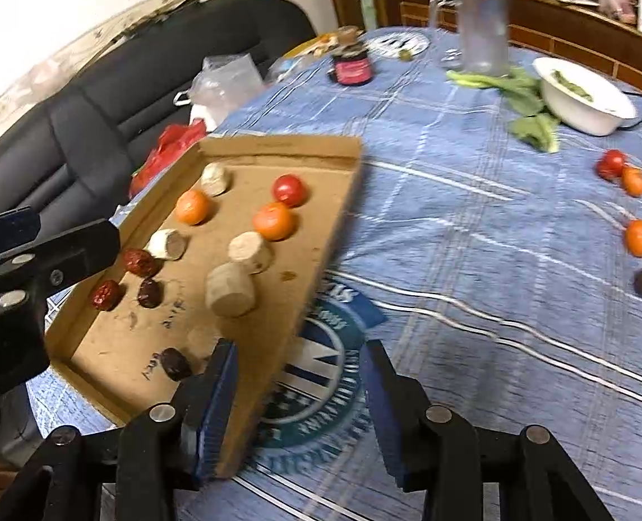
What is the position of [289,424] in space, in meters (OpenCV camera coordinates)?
(-0.019, 0.105, 0.202)

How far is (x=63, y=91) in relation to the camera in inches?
31.43

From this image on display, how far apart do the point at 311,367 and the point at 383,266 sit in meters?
0.096

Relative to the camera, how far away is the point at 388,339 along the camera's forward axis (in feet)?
0.745

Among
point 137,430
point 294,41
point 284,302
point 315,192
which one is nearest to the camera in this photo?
point 137,430

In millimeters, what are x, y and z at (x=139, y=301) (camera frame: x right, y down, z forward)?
(-154, 35, 264)

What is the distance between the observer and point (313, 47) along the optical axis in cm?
113.1

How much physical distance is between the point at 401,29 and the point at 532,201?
546 mm

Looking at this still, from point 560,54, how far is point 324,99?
2.479 feet

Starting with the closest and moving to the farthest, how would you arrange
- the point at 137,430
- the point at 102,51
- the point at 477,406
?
1. the point at 137,430
2. the point at 477,406
3. the point at 102,51

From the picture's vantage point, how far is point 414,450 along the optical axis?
0.230ft

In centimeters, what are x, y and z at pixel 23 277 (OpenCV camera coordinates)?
(-8.0, 0.5, 6.7)

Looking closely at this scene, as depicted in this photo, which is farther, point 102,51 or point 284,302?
point 102,51

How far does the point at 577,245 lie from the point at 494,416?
167 mm

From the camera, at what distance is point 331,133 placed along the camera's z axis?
37.7 centimetres

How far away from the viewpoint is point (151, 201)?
0.332m

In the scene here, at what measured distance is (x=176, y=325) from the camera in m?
0.256

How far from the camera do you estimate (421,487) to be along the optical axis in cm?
6.6

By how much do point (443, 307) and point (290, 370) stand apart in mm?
115

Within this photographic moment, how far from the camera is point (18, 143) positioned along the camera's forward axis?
0.736 meters

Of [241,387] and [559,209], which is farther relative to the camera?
[559,209]

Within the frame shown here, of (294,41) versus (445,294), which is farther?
(294,41)

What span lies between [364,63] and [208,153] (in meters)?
0.264
